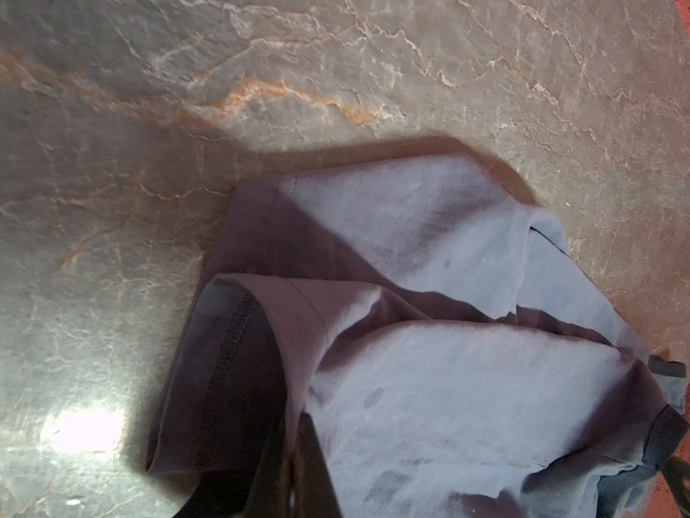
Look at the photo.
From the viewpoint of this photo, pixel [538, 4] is 23.9 centimeters away.
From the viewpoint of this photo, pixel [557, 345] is 28.5 centimeters away.
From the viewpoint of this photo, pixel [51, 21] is 9.1 centimeters away.
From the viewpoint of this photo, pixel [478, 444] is 26.2 centimeters away.
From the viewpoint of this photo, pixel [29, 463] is 11.0 centimeters away.
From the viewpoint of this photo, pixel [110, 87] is 10.4 centimeters away.
